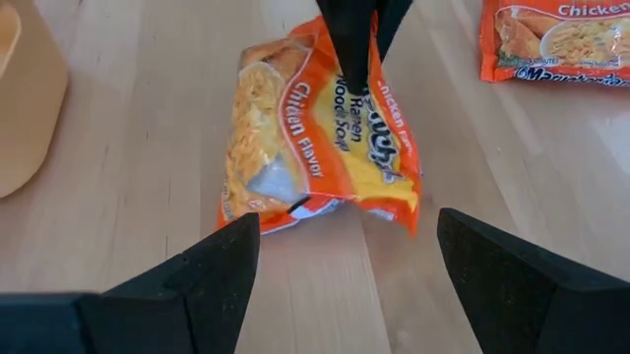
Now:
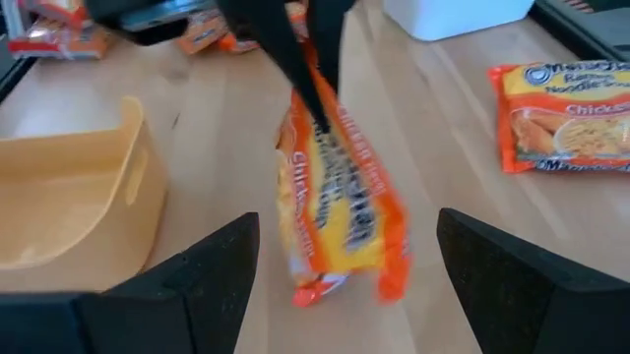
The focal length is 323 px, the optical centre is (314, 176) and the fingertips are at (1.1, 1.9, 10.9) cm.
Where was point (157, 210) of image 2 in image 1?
[55, 104]
